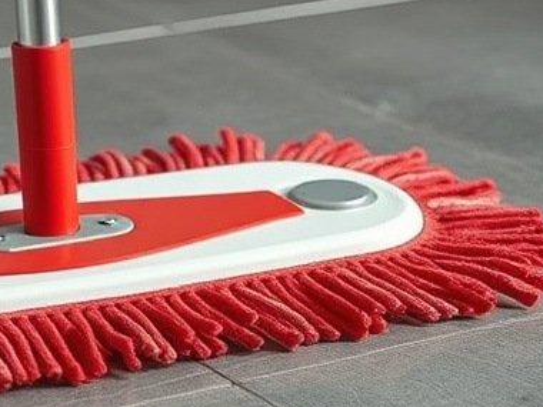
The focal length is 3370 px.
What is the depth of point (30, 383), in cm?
158.7
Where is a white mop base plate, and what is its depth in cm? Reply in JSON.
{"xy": [25, 287], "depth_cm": 163.2}
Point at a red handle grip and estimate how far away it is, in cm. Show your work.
Location: (46, 137)
Edge pixels: (40, 46), (52, 234)
Apparent size = sqrt((52 - 40)**2 + (234 - 46)**2) = 188 px
True size ~ 9.4 cm
Distance = focal length * true size / apparent size = 3370 * 9.4 / 188 = 168.5 cm
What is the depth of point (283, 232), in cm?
169.5
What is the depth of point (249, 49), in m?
2.24
